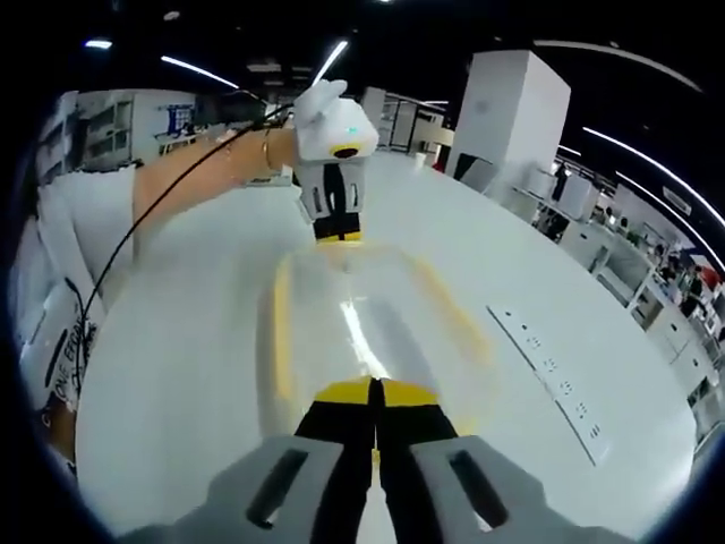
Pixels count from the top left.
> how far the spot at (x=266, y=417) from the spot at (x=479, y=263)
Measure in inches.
17.3 inches
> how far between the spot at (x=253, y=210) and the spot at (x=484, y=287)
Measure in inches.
19.5 inches
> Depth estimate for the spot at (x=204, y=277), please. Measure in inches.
10.9 inches
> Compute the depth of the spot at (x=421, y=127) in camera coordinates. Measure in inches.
208.3 inches
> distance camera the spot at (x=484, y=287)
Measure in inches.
14.9 inches
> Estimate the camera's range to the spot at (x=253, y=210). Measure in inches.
18.5 inches
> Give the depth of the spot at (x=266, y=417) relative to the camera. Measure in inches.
6.3 inches
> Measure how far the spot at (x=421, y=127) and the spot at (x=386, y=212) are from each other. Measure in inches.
241.4 inches
